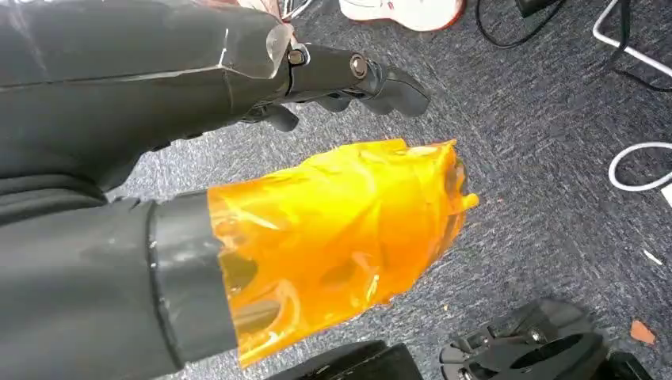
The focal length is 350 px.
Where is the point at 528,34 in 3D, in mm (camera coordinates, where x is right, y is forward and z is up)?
(351, 618, 286)

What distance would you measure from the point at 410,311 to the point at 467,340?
11.1 centimetres

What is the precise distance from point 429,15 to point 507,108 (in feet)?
0.83

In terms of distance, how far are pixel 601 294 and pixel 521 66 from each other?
39.7cm

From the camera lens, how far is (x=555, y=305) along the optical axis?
52.3 cm

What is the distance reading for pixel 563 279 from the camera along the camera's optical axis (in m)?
0.53

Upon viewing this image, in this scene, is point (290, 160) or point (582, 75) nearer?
point (582, 75)

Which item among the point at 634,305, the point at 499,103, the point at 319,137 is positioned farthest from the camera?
the point at 319,137

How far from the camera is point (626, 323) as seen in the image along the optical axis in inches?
18.96

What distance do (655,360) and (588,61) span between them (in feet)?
1.49

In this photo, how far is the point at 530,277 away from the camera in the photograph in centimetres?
55.1

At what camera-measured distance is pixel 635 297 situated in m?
0.48

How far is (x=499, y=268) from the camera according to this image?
578 mm

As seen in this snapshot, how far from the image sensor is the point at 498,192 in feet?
1.97

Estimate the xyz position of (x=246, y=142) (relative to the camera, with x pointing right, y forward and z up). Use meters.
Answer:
(-0.252, 0.983, 0.140)

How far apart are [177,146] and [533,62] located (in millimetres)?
1047

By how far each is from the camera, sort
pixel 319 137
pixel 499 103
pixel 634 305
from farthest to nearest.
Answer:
pixel 319 137
pixel 499 103
pixel 634 305

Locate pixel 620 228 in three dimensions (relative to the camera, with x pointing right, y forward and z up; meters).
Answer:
(0.420, 0.502, -0.054)

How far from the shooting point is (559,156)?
55.9 centimetres

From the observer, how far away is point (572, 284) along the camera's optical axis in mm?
521

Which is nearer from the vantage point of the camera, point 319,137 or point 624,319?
point 624,319

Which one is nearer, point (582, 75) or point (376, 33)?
point (582, 75)

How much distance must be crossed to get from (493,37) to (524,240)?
1.263 feet
